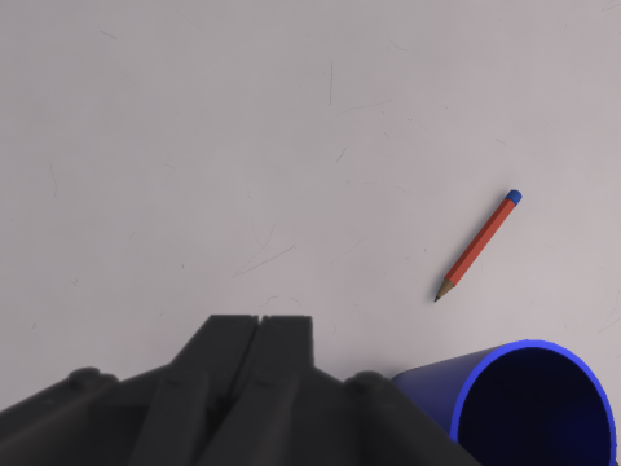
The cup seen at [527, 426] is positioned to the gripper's right.
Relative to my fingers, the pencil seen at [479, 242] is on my right.
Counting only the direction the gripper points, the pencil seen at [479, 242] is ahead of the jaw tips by 0.230 m.
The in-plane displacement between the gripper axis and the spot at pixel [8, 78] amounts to 0.145 m left and 0.051 m up.
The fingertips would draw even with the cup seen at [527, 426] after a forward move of 0.144 m.
